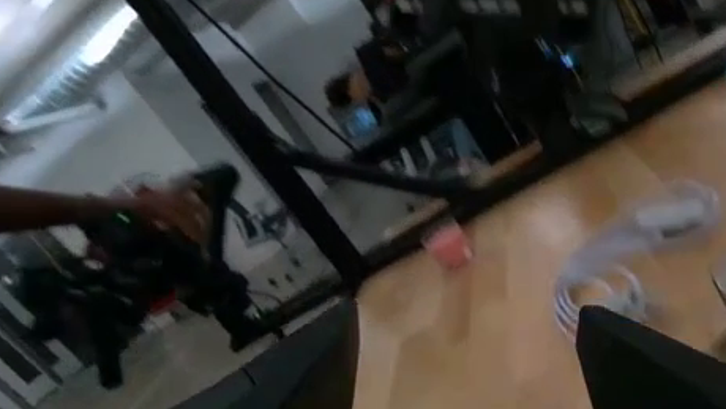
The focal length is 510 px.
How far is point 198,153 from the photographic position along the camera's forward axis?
5120mm

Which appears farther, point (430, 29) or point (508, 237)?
point (508, 237)

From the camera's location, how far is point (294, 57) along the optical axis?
15.222 ft

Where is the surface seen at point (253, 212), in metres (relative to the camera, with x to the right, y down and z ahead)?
(-1.053, 0.084, 5.157)

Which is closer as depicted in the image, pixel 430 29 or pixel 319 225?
pixel 430 29

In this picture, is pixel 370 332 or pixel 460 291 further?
pixel 370 332

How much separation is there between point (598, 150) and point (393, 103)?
656 mm

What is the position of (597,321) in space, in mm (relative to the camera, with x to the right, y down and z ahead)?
(43, 22, 90)

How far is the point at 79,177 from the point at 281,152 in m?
5.047

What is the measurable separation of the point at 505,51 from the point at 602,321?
0.451 metres

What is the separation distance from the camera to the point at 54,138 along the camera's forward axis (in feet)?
16.575

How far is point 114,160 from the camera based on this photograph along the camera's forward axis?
5098 millimetres

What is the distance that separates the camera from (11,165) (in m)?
5.070

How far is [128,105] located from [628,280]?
5.307m

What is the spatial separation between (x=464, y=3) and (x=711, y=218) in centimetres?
27.3

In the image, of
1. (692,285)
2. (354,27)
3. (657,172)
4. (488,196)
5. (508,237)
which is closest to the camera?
(692,285)

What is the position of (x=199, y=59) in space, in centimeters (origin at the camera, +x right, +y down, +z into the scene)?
(-21.2, -19.1, 71.1)

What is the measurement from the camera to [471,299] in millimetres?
531

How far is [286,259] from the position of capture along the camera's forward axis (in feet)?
17.173

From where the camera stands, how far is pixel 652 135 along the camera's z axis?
0.589m

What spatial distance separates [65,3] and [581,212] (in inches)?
174.91

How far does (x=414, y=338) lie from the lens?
0.541 m

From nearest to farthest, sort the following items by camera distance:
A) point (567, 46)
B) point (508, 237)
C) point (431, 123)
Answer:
point (567, 46) → point (508, 237) → point (431, 123)
